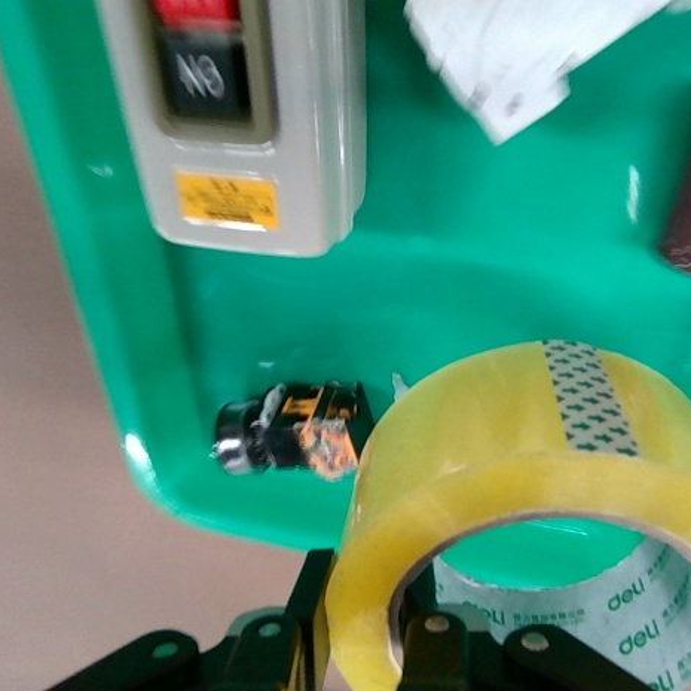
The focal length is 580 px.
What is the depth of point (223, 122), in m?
0.150
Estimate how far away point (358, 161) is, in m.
0.185
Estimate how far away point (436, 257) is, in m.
0.217
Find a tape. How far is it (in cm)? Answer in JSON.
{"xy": [541, 430], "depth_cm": 11.5}
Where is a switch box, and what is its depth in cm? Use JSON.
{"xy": [241, 92], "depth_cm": 14.5}
